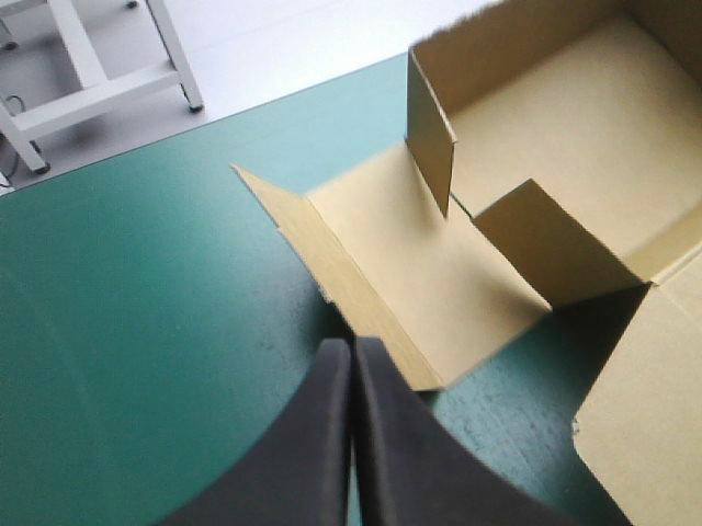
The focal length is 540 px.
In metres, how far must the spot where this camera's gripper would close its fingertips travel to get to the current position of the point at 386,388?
0.03

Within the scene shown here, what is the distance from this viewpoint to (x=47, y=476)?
0.36 metres

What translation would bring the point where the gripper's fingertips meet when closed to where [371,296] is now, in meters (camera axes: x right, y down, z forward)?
(0.017, 0.015, 0.291)

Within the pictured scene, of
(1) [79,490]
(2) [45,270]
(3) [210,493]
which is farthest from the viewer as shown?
(2) [45,270]

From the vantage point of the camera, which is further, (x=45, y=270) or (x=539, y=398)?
(x=45, y=270)

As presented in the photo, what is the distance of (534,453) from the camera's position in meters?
0.34

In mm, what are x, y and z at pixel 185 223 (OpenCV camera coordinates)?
(-150, -12, 507)

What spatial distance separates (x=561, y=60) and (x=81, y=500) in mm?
514

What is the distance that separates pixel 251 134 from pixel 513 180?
0.28 m

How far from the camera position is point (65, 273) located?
0.48 metres

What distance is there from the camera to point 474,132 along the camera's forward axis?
0.49m

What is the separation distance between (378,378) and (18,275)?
48.8 cm

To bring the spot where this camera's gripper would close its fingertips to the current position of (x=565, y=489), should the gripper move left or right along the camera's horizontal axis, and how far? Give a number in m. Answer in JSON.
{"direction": "right", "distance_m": 0.130}

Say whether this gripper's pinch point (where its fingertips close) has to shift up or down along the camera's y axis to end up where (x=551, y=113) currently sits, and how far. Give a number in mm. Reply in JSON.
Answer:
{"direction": "up", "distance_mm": 141}

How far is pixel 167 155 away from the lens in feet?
1.89

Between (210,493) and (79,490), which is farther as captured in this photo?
(79,490)

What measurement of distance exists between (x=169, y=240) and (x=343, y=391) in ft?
1.42

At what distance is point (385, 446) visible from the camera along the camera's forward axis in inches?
2.98

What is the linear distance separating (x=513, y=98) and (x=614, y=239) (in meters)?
0.15

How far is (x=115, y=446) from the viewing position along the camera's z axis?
0.37 m

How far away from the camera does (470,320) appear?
41.0cm

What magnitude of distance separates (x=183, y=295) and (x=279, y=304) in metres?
0.08

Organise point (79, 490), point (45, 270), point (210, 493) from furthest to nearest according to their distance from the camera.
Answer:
point (45, 270) > point (79, 490) > point (210, 493)

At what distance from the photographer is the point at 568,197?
46.3 cm

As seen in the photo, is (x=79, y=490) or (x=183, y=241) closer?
(x=79, y=490)

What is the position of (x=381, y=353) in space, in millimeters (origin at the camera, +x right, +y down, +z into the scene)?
(7, 23, 105)

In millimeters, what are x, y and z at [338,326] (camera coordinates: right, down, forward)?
(-6, 70, 417)
